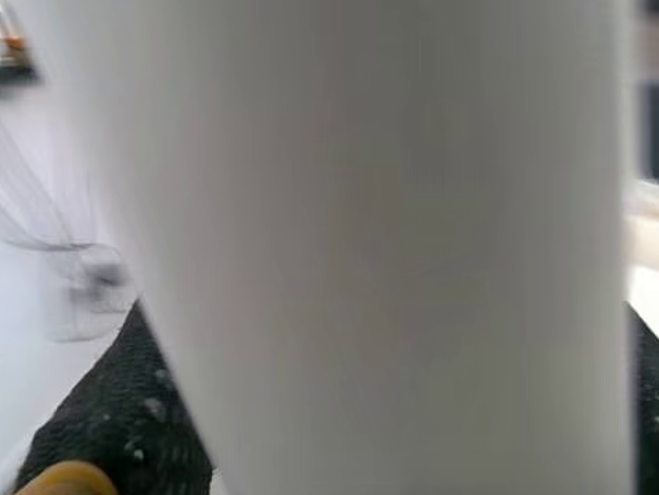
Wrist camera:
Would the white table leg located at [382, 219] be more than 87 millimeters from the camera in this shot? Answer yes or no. No
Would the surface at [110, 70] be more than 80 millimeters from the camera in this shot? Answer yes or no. No
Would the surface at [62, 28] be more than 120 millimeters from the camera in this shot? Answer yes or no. No
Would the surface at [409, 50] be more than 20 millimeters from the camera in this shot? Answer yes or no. Yes
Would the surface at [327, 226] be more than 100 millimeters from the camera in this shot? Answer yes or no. No
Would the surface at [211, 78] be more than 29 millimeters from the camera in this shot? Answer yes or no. Yes
